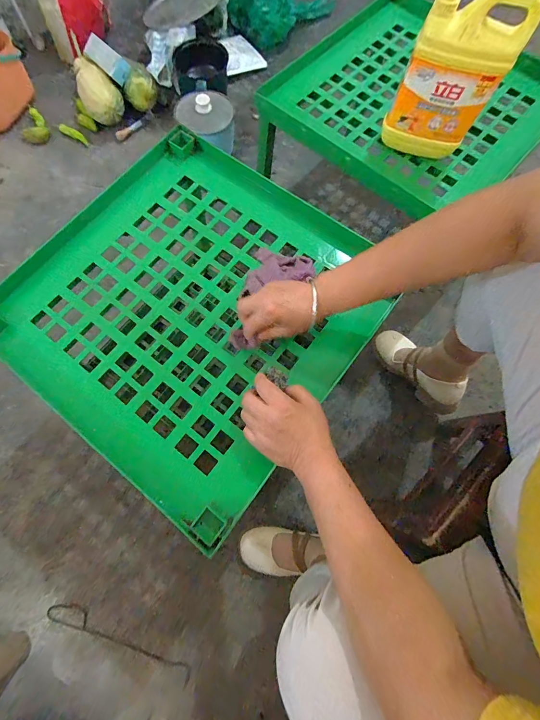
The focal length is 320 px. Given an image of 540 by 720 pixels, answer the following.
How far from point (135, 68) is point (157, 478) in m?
1.26

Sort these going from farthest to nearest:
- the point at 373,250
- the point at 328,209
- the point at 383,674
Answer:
the point at 328,209 → the point at 373,250 → the point at 383,674

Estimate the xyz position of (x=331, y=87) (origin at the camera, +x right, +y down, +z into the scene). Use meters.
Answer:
(0.127, -0.598, 0.717)

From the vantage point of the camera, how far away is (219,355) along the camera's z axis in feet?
1.56

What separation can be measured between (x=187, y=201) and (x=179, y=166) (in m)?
0.08

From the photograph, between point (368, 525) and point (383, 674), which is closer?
point (383, 674)

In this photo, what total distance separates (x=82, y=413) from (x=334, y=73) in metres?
0.87

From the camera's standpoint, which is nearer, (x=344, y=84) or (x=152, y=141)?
(x=344, y=84)

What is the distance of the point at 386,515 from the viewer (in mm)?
694

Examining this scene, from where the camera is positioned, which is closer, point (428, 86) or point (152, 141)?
point (428, 86)

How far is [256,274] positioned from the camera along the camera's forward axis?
510 mm

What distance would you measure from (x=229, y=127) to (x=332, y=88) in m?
0.32

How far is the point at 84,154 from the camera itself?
0.99m

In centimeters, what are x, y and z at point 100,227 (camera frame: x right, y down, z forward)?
(-29.9, -23.1, 52.6)

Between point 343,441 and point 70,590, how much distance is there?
715 mm

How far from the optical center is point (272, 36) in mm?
1142

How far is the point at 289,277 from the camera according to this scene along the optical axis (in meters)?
0.48

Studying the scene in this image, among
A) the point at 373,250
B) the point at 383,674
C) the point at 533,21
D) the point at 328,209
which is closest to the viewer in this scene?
the point at 383,674

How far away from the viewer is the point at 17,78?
956 millimetres

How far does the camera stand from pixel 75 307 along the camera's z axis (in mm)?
480

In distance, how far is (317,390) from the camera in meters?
0.48

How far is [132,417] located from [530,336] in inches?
22.19

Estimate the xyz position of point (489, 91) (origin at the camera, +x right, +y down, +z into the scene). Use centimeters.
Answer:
(33.7, -42.1, 53.8)
